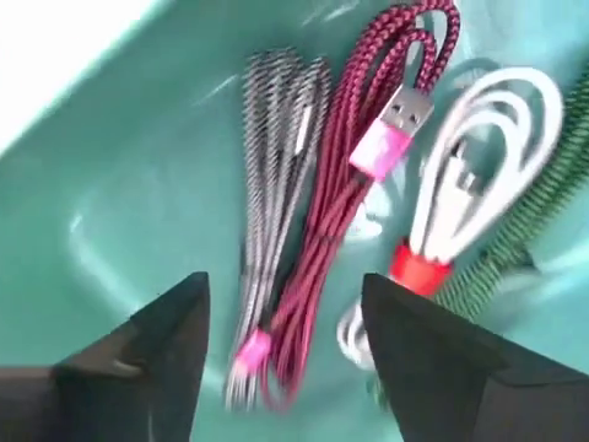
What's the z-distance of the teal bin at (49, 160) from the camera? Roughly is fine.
Measured from the camera, the teal bin at (49, 160) is 0.16 m away.
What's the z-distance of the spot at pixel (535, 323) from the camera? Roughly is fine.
Measured from the camera, the spot at pixel (535, 323) is 0.17 m away.
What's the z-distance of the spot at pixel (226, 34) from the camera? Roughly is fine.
Measured from the camera, the spot at pixel (226, 34) is 0.14 m away.
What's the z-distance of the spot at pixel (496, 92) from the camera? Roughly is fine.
Measured from the camera, the spot at pixel (496, 92) is 0.14 m away.
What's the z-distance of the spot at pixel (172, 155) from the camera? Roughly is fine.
Measured from the camera, the spot at pixel (172, 155) is 0.16 m away.
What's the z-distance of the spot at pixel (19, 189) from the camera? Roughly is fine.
Measured from the camera, the spot at pixel (19, 189) is 0.16 m away.
